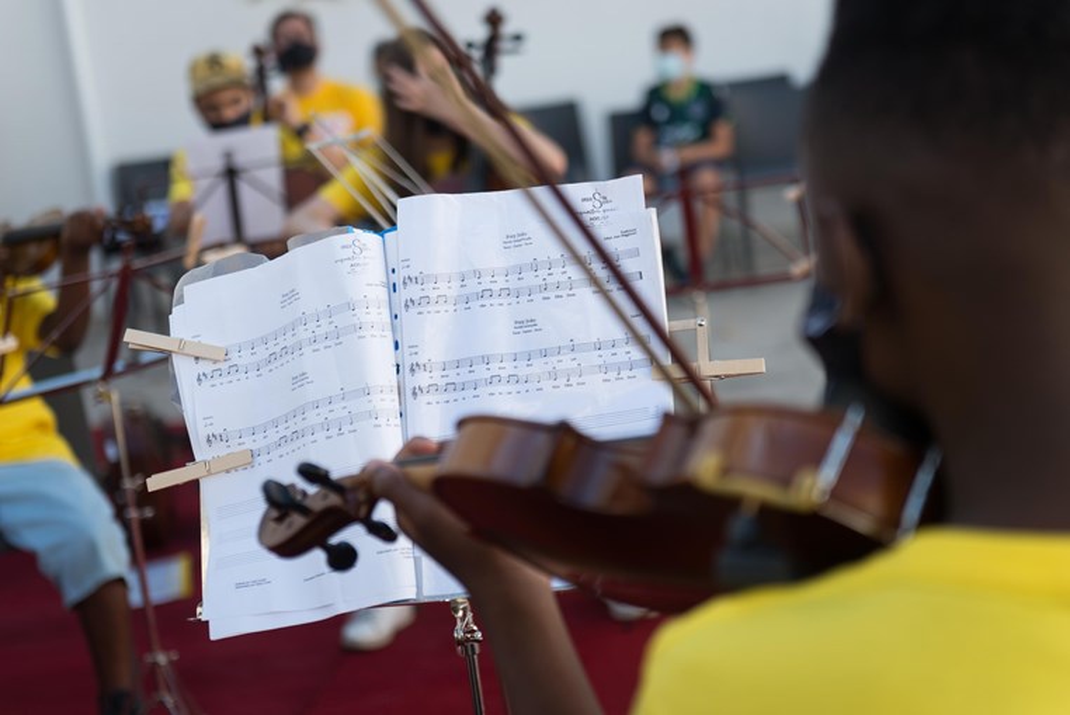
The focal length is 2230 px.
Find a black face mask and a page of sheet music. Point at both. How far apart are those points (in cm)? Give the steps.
Black face mask: pixel (854, 371), depth ~ 131.6 cm
Page of sheet music: pixel (291, 422), depth ~ 166.7 cm
Gap across the image ~ 37.2 cm
Depth gap = 166.7 - 131.6 = 35.1 cm
Distance = sqrt(gap across the image**2 + depth gap**2) = sqrt(37.2**2 + 35.1**2) = 51.1 cm
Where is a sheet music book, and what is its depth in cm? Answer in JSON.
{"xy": [403, 375], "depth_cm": 167.5}
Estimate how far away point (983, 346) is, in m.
1.14
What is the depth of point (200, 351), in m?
1.68
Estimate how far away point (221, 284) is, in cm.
169.9
